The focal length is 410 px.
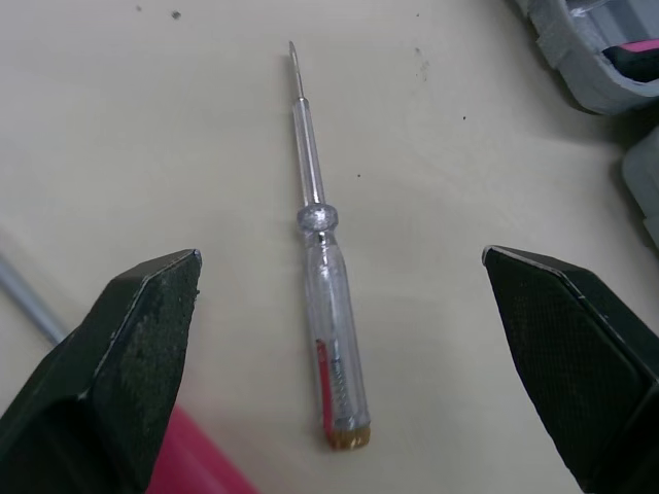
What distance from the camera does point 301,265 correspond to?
0.417 feet

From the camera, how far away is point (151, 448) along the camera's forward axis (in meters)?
0.067

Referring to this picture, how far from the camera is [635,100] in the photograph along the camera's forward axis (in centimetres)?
13.5

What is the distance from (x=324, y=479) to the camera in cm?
11.3

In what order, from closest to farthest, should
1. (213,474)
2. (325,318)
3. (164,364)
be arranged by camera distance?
(164,364)
(213,474)
(325,318)

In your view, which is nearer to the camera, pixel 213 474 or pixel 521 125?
pixel 213 474

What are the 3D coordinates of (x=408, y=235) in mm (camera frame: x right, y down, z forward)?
(26, -4, 131)

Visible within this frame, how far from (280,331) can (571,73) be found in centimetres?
13.5

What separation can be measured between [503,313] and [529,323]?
12 millimetres

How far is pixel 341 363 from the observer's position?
4.73 inches

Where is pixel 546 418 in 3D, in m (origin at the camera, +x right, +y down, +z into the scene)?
(0.041, 0.033, 0.074)

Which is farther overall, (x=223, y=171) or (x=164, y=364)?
(x=223, y=171)

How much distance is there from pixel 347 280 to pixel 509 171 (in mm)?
69

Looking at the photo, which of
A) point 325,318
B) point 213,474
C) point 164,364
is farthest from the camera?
point 325,318

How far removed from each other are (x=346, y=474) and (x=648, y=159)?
13.8 centimetres

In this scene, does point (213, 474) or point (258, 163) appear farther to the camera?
point (258, 163)

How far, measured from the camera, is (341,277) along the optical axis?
126 millimetres

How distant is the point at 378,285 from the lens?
0.126 m

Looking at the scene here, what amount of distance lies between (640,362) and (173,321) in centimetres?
7.9

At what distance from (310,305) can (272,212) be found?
32 millimetres

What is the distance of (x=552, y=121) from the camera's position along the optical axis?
14.2cm

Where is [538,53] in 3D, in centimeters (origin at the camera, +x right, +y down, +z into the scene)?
(7.8, -7.3, 14.9)

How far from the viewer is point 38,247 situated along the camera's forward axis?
0.121m
